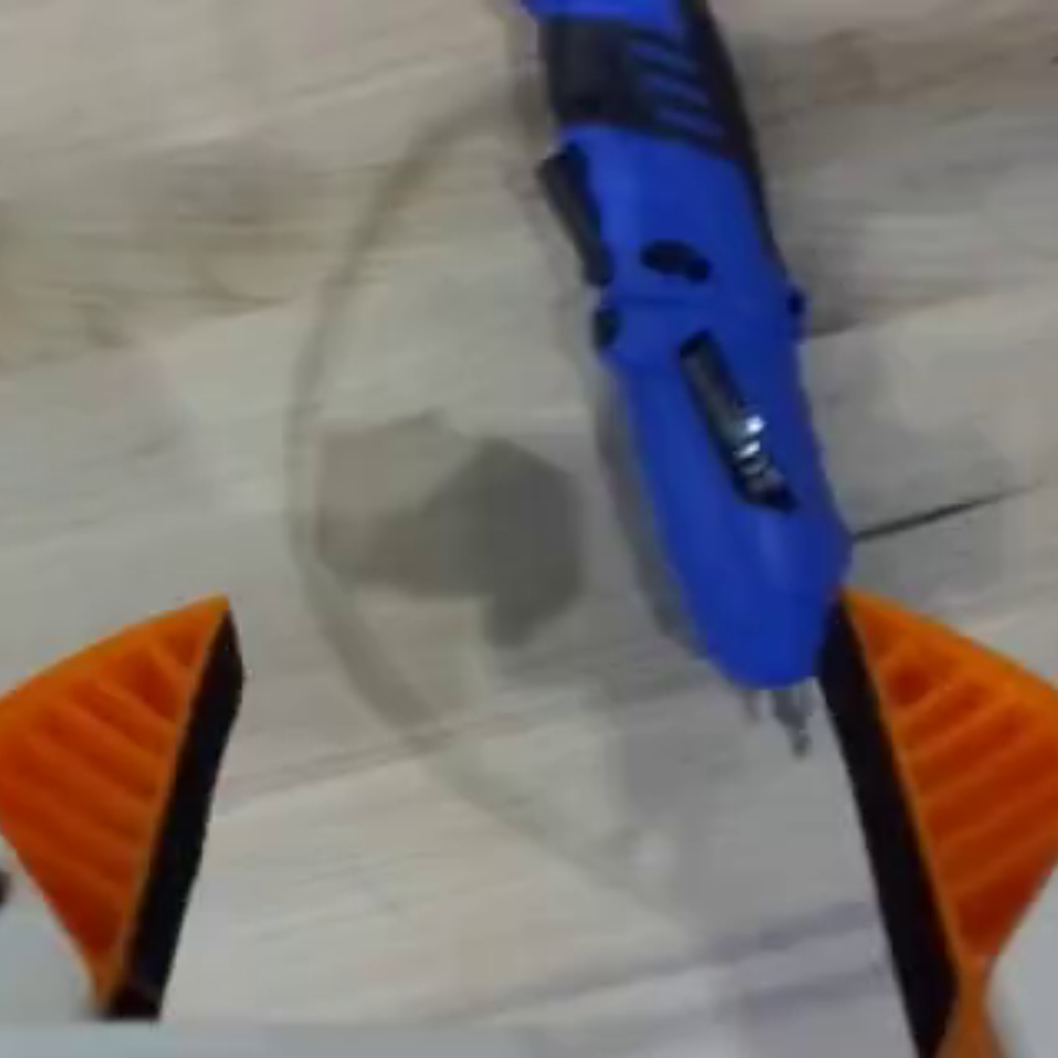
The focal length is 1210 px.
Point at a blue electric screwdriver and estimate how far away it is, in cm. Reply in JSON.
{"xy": [651, 180], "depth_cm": 29.9}
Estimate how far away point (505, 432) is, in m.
0.346
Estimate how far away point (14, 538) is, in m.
0.351
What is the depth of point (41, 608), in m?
0.355
